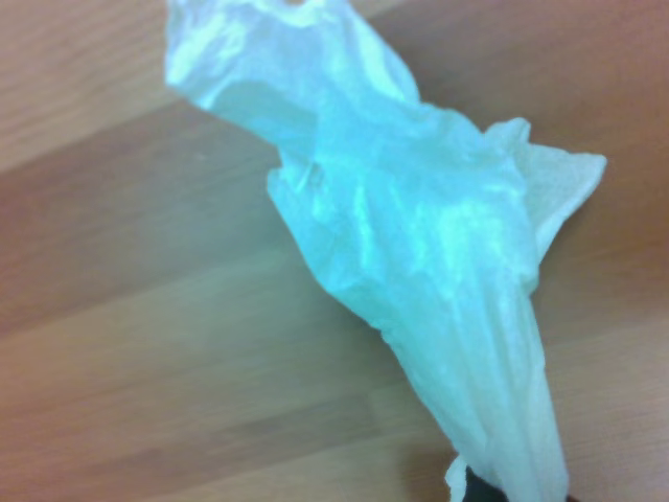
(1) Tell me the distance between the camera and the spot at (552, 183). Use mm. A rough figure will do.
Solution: 113 mm
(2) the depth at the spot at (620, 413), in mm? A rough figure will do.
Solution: 122 mm
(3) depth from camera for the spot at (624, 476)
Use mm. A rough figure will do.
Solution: 124 mm
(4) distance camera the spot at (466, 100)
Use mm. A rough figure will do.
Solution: 118 mm
